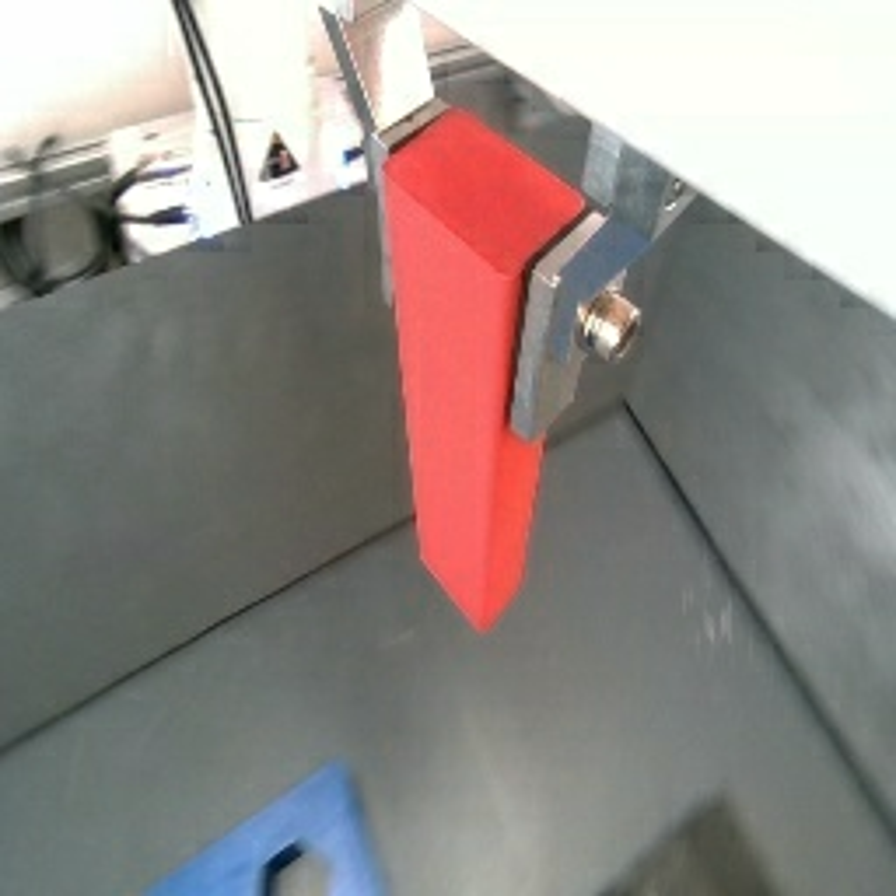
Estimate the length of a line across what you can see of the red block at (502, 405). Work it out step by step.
Actual size: about 14.6 cm
Endpoints: (477, 125), (518, 582)
Apparent size = sqrt((518 - 477)^2 + (582 - 125)^2) = 459 px
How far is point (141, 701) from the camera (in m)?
0.401
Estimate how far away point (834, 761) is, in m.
0.417
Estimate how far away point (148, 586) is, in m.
0.399
